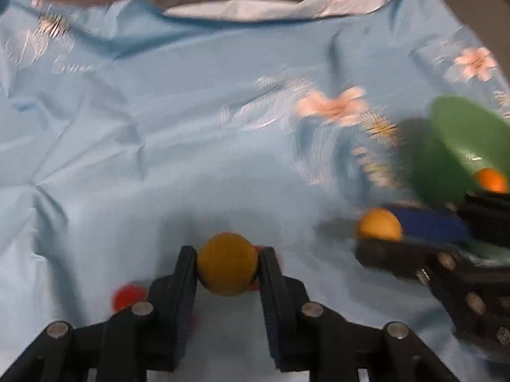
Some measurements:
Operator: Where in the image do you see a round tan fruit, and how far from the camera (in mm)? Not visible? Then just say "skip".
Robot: (227, 269), 106 mm
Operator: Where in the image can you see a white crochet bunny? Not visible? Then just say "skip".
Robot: skip
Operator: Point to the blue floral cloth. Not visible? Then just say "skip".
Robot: (119, 140)
